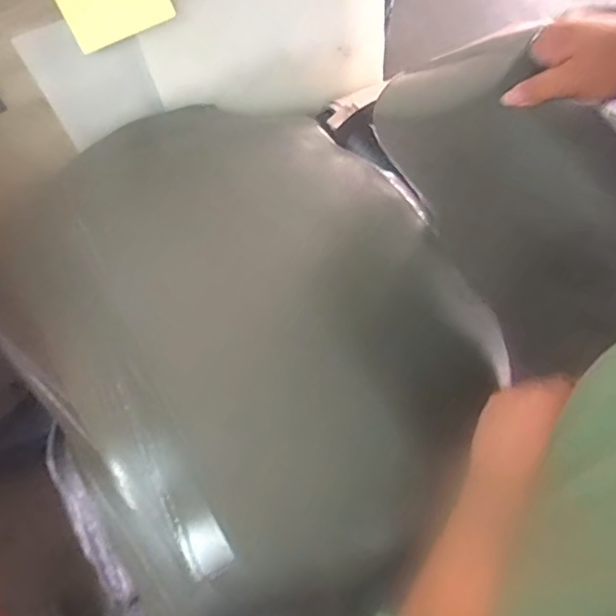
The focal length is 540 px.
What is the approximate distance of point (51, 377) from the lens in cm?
99.0

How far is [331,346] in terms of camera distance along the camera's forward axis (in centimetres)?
100.2

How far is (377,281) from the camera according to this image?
1.020 metres

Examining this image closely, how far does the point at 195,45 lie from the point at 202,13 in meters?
0.074

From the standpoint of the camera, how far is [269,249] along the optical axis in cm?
108.2

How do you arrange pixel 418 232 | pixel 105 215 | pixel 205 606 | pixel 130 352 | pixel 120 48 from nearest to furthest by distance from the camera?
pixel 205 606 < pixel 130 352 < pixel 418 232 < pixel 120 48 < pixel 105 215

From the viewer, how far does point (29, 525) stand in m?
1.216

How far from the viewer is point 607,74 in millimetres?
385

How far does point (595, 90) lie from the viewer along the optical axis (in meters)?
0.396

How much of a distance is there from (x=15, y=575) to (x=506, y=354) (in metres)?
1.078

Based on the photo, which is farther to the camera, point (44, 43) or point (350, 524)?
point (44, 43)

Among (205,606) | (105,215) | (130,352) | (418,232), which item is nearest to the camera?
(205,606)

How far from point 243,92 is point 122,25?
1.209 ft

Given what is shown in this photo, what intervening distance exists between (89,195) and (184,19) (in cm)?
48.3

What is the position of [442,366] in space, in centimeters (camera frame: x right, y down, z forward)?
(23.8, 10.0, 98.6)

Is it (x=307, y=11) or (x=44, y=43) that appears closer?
(x=44, y=43)

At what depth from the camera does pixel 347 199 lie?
108.3 centimetres

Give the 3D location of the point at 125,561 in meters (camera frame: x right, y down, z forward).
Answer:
(-0.298, 0.406, 0.906)

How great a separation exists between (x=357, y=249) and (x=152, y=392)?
454 mm

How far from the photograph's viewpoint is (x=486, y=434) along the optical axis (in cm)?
41.9

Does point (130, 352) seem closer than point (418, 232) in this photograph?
Yes

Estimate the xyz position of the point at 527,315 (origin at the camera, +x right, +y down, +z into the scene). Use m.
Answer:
(0.380, 0.009, 0.958)

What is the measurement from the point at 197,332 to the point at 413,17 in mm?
1132
